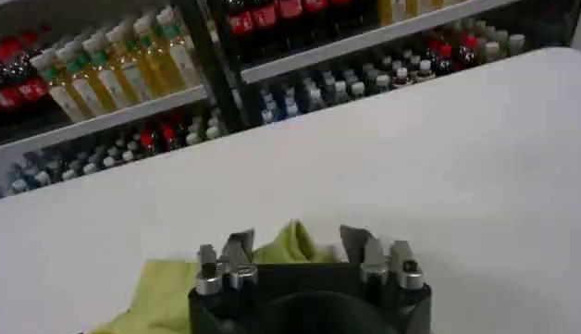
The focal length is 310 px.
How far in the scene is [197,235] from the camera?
28.5 cm

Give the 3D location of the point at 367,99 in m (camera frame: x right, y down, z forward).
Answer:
(0.103, -0.090, 0.410)

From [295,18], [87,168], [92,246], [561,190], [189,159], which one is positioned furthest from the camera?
[87,168]

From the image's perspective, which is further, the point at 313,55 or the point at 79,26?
the point at 79,26

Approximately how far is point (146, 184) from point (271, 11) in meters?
0.65

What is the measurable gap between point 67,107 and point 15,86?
5.23 inches

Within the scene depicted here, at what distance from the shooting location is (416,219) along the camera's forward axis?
9.34 inches

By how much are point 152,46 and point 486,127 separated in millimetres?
855

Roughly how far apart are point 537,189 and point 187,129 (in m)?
0.99

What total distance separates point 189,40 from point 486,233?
86.9 cm

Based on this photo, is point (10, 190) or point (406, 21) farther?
point (10, 190)

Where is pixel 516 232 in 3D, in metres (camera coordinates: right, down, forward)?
(0.155, 0.045, 0.206)

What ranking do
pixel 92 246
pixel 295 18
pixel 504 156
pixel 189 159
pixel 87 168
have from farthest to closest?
pixel 87 168
pixel 295 18
pixel 189 159
pixel 92 246
pixel 504 156

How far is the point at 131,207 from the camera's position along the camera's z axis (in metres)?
0.35

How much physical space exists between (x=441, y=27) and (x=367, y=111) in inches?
34.79

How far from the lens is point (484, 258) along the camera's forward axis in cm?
19.8

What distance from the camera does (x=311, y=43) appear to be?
35.16 inches

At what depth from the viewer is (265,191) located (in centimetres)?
31.3

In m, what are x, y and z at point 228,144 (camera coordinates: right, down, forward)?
(-0.081, -0.029, 0.408)

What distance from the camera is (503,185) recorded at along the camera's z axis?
0.793 feet

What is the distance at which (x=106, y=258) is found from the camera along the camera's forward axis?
0.29 metres

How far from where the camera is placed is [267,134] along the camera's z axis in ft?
1.33

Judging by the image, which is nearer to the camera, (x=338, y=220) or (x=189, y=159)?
(x=338, y=220)
